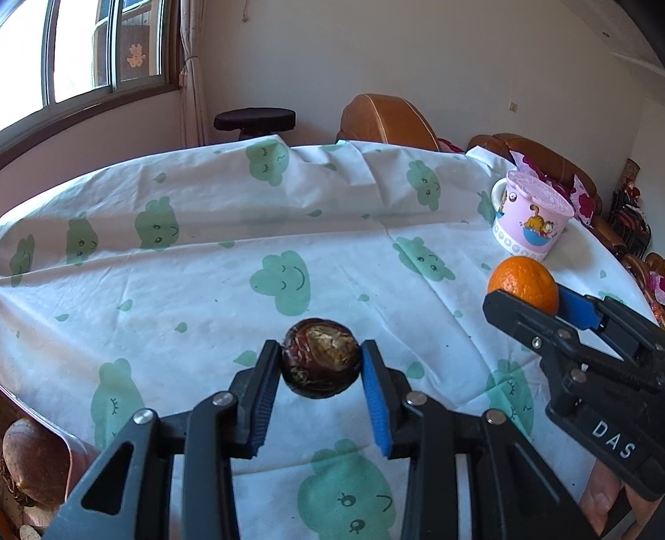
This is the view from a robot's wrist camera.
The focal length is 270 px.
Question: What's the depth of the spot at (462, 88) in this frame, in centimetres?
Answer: 179 cm.

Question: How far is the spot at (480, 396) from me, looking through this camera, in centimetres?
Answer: 14 cm.

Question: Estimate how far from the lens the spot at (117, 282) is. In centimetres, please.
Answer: 17 cm.

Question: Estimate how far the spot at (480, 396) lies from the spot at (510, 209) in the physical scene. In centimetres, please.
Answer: 23 cm.

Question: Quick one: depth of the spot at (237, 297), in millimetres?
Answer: 178 mm.

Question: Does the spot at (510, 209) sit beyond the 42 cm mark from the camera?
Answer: No.

